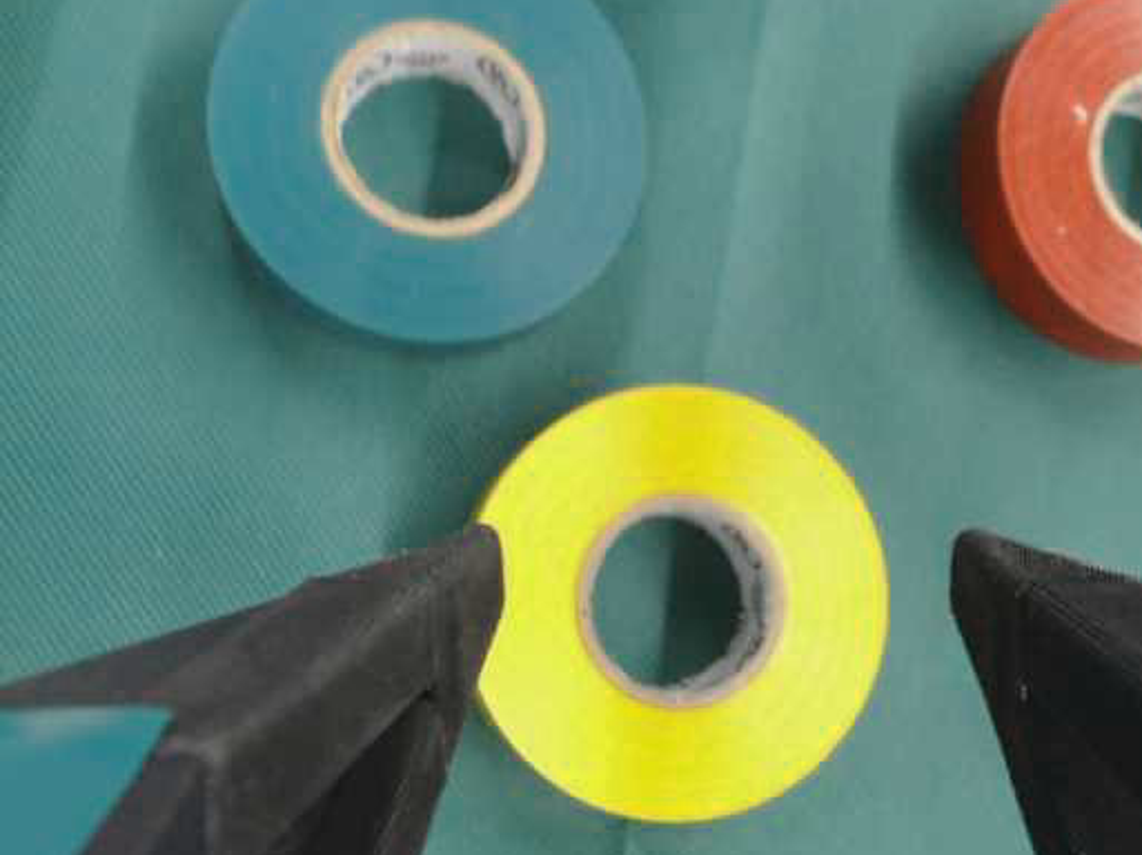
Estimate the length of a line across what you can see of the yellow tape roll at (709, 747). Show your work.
Real size ≈ 7.2 cm
Opposite edges: (683, 388), (683, 820)
Size in pixels = 820 - 388 = 432 px
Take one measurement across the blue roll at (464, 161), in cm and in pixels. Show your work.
Real size ≈ 7.1 cm
Opposite edges: (214, 161), (644, 161)
Size in pixels = 644 - 214 = 430 px
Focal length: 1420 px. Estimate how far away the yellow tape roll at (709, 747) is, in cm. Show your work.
Depth = focal length * real size / size in pixels = 1420 * 7.2 / 432 = 23.7 cm
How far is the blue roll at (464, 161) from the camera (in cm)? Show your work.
Depth = focal length * real size / size in pixels = 1420 * 7.1 / 430 = 23.4 cm
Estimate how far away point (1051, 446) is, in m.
0.28
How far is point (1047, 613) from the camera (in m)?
0.13
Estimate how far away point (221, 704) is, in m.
0.10
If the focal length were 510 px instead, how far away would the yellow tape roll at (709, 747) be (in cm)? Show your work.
Depth = focal length * real size / size in pixels = 510 * 7.2 / 432 = 8.5 cm
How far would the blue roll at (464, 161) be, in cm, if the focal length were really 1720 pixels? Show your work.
Depth = focal length * real size / size in pixels = 1720 * 7.1 / 430 = 28.4 cm
